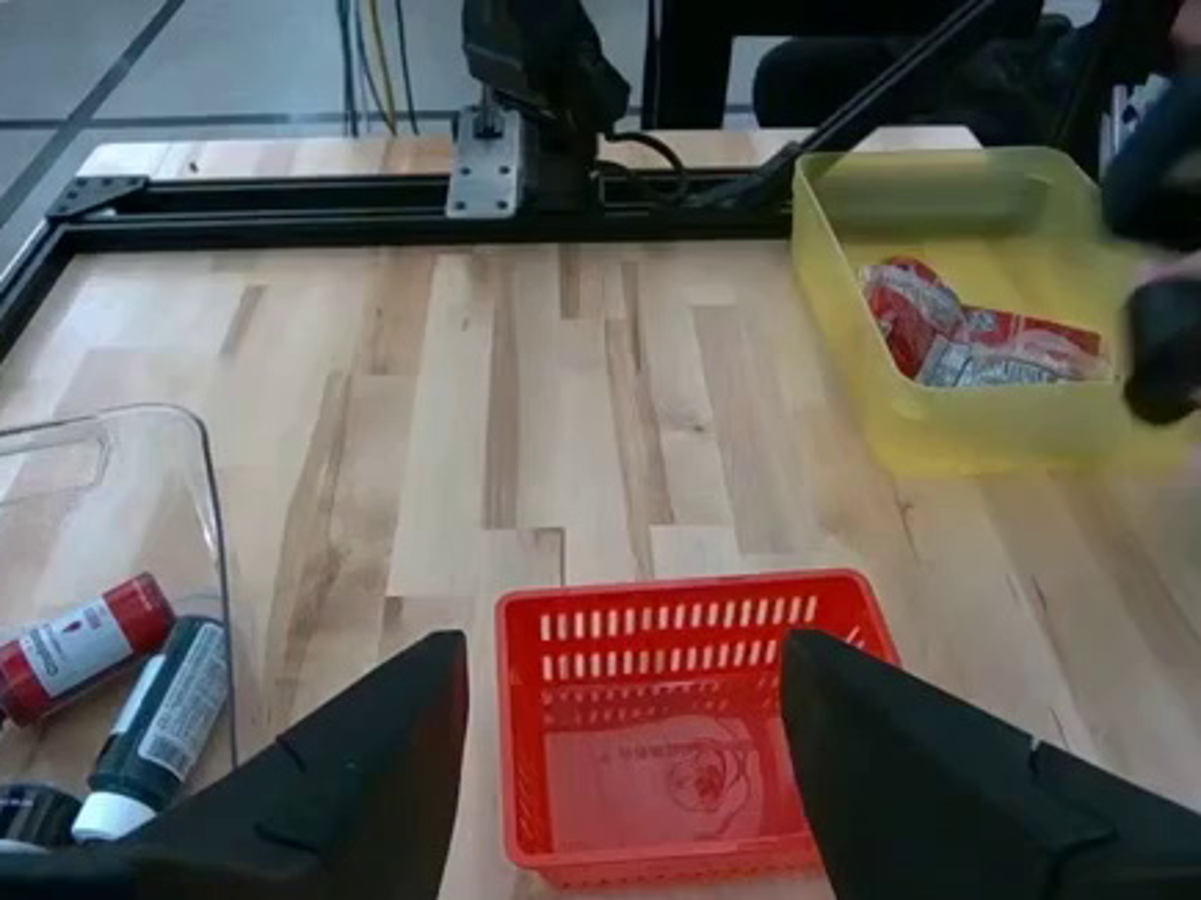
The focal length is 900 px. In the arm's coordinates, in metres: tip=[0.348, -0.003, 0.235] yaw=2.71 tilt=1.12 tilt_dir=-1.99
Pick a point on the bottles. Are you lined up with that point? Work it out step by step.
Bottles: at (75, 647)
Going straight down, the gripper lands: below the picture
Error right in the picture ~ -0.216 m
Error up in the picture ~ 0.156 m
Picture right, in the arm's axes = (cos(yaw), sin(yaw)) = (cos(2.71), sin(2.71)) = (-0.908, 0.418)
Picture up, in the arm's axes = (-sin(yaw), cos(yaw)) = (-0.418, -0.908)
Move = error right * picture right + error up * picture up = -0.216 * (-0.908, 0.418) + 0.156 * (-0.418, -0.908) = (0.131, -0.232) m
Goal = tip + move = (0.348, -0.003) + (0.131, -0.232) = (0.479, -0.235) m
Length of the move = sqrt(0.131**2 + (-0.232)**2) = 0.266 m
Lined up (within 0.02 m)? 0.266 >= 0.02, so no
